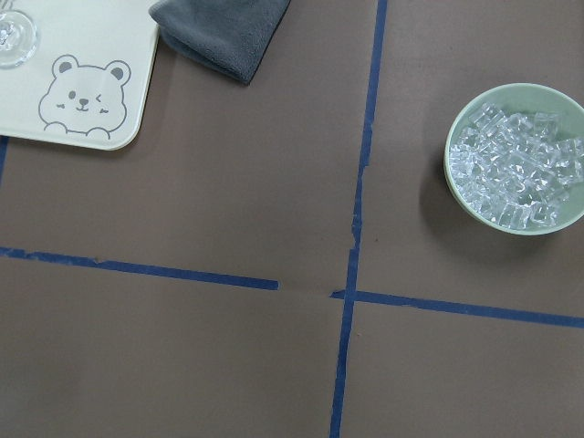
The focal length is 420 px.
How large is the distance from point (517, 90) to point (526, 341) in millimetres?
236

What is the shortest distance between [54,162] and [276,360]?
1.052 ft

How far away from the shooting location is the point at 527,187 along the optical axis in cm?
38.5

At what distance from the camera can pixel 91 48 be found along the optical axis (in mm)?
474

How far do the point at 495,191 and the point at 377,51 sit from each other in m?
0.192

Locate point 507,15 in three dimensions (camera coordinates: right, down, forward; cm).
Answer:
(22.6, -21.4, 44.3)

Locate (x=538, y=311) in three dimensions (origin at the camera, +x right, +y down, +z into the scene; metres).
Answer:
(0.237, 0.091, 0.406)

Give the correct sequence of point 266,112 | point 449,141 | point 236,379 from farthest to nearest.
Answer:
point 266,112, point 236,379, point 449,141

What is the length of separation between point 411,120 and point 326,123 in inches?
3.49

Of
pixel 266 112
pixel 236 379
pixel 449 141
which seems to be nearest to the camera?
pixel 449 141

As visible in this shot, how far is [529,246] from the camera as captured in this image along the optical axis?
16.32 inches

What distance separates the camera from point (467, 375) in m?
0.403

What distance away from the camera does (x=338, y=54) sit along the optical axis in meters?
0.453

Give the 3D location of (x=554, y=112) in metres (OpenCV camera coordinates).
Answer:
(0.238, -0.096, 0.384)

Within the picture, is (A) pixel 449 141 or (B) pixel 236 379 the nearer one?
(A) pixel 449 141

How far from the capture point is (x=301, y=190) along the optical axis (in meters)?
0.438

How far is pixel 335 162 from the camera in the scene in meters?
0.439

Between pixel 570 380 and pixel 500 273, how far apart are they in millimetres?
117

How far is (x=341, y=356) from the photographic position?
41.5 cm

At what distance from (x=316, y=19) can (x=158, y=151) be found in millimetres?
224

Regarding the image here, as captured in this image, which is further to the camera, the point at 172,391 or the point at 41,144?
the point at 41,144

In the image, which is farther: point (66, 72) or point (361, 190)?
point (66, 72)

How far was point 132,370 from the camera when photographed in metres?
0.428
